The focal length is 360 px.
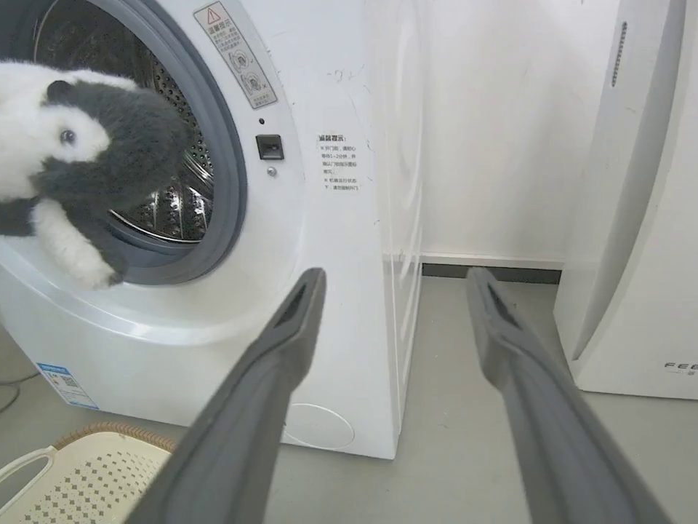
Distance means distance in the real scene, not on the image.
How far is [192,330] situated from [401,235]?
0.986 ft

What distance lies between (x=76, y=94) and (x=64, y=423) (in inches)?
26.56

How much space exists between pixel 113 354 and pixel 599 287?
0.728m

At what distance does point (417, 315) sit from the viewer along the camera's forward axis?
2.754 feet

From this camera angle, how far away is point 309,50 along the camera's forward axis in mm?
256

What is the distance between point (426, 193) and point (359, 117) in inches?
23.76

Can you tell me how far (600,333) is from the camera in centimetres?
51.3

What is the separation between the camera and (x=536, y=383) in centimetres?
6.9

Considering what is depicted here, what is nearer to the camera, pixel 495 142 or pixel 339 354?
pixel 339 354

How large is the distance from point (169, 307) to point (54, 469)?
251 mm

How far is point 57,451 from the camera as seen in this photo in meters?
0.476

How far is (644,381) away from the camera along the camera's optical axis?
1.781ft

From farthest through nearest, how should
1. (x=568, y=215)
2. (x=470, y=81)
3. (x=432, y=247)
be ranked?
(x=432, y=247) > (x=568, y=215) > (x=470, y=81)

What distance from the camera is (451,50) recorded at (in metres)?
0.667

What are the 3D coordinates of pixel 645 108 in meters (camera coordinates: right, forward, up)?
(0.342, 0.370, 0.178)

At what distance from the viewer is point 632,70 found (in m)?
0.395

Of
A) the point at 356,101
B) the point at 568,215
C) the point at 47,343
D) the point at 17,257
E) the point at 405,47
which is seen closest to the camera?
the point at 356,101

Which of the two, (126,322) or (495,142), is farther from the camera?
(495,142)

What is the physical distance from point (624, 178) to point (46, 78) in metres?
0.601

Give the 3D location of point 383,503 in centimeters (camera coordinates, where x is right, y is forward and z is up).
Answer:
(4.9, 50.3, -34.4)

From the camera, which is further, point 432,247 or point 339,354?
point 432,247

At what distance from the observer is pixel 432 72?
69.8cm

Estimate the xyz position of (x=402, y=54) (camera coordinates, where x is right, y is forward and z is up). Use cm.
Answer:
(5.9, 39.2, 23.2)
